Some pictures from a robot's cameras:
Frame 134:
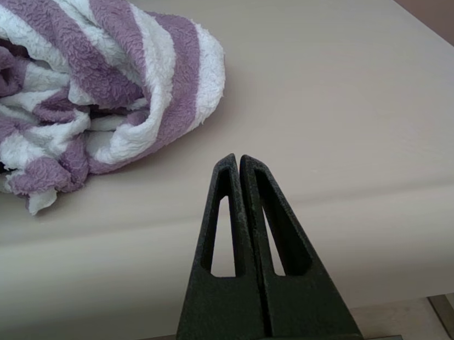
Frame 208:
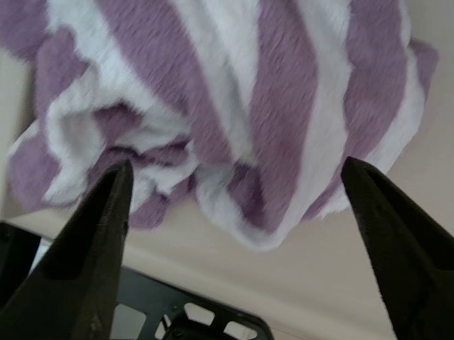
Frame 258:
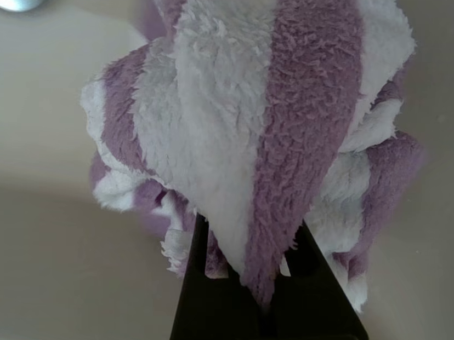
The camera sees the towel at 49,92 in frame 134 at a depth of 0.21 m.
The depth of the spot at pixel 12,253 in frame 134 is 0.18 m.
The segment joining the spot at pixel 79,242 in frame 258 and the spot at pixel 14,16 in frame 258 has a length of 0.15 m.
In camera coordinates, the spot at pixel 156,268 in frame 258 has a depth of 0.23 m.
